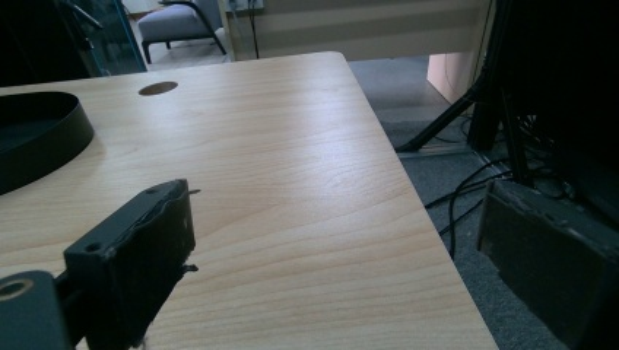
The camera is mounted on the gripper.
How distant is the spot at pixel (517, 250) from the spot at pixel (530, 210)? Measure in m.

Approximately 0.01 m

Give the 3D distance separating the spot at pixel (205, 57) and the spot at pixel (473, 45). Measure in m.

Approximately 2.33 m

depth check: the spot at pixel (530, 210) vs the spot at pixel (305, 50), which is farther

The spot at pixel (305, 50)

Let me know the depth of the spot at pixel (473, 45). Measure in m.

Approximately 1.48 m

Estimate depth: the spot at pixel (517, 250). Measure in m.

Approximately 0.08 m

